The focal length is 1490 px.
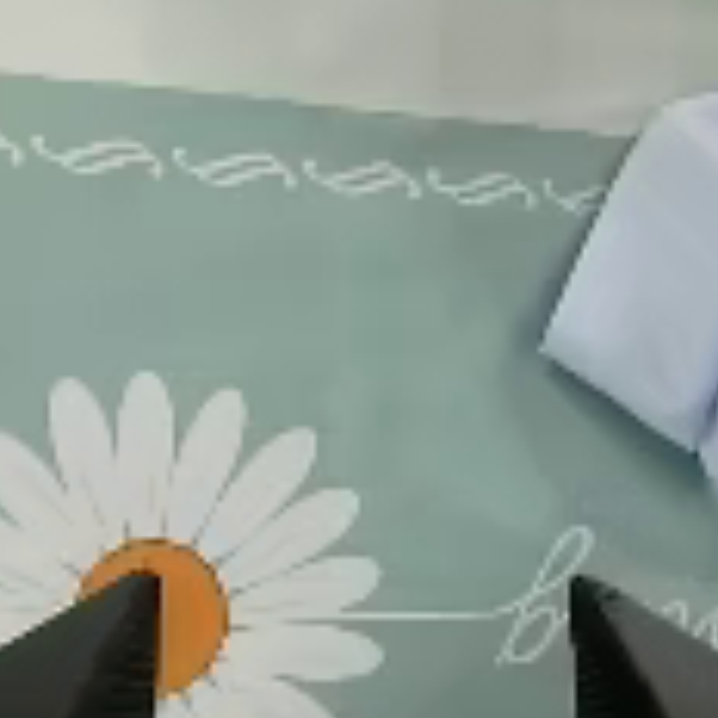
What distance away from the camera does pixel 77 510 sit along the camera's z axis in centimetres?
35.5

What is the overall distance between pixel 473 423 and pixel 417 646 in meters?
0.060

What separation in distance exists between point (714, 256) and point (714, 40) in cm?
6.5

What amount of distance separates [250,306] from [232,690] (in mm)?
95

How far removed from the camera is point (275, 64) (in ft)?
1.259

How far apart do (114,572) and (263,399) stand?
0.057 metres

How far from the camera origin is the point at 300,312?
38.0cm

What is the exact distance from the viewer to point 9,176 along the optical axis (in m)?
0.357

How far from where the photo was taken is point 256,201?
37.9cm

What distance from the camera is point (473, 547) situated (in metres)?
0.391

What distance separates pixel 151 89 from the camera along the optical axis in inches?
14.64

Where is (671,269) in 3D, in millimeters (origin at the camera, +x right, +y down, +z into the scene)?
(88, -25, 420)

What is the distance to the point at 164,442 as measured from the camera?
364mm

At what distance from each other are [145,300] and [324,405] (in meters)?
0.053

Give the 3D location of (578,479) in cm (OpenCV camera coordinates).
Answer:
(6.0, 3.3, 40.4)

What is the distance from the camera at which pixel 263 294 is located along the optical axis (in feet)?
1.237

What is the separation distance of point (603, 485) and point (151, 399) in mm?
128

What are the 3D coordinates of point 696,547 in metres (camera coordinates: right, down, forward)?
(0.095, 0.053, 0.416)
